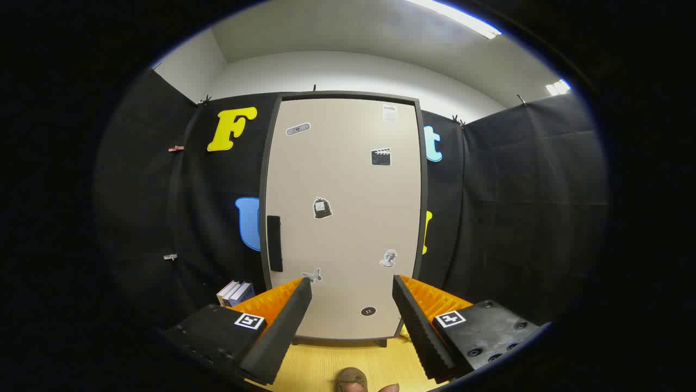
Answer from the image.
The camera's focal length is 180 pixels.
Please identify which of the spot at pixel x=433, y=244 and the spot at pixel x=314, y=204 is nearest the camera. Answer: The spot at pixel x=314, y=204 is closer to the camera.
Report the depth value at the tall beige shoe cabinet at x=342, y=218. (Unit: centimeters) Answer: Around 39.6 centimeters.
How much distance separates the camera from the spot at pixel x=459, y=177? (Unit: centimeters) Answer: That's 104.0 centimeters.
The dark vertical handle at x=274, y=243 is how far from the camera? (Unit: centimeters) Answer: Around 38.0 centimeters.
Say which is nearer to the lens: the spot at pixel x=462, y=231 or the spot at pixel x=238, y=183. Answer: I'd say the spot at pixel x=238, y=183.
